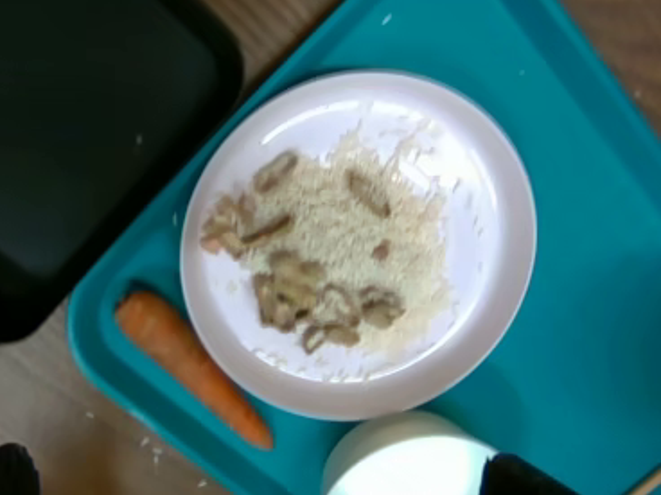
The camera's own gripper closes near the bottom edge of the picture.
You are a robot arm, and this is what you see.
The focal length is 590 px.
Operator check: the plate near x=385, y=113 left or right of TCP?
right
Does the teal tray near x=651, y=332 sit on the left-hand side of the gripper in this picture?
nope
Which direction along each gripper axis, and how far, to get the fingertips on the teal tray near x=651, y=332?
right by 0.239m / down by 0.118m / forward by 0.231m
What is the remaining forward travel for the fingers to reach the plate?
0.229m
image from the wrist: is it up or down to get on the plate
up
